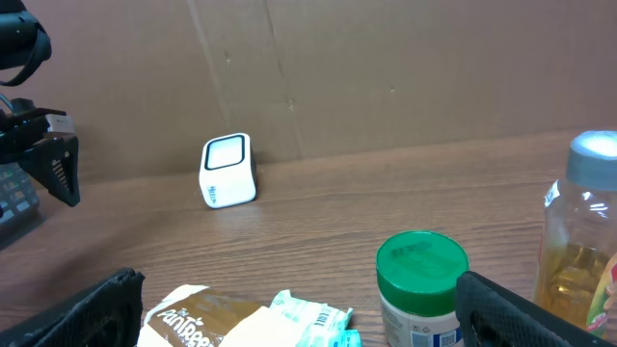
How far apart sideways are the gripper tips and the jar at column 422, row 261, and in what direction? Use centimeters. No need to be exact. Answer: 8cm right
How far apart sideways are the gripper tips and the bottle at column 576, row 258, and in what direction? Use centimeters. No need to be exact. Answer: 17cm right
What is the remaining forward travel for the fingers to reach the bottle at column 576, row 258? Use centimeters. No need to be exact. Answer: 8cm
What is the forward (approach-axis) distance from the jaw tips to the jar at column 422, row 261? Use centimeters. No need to be exact. Answer: 11cm
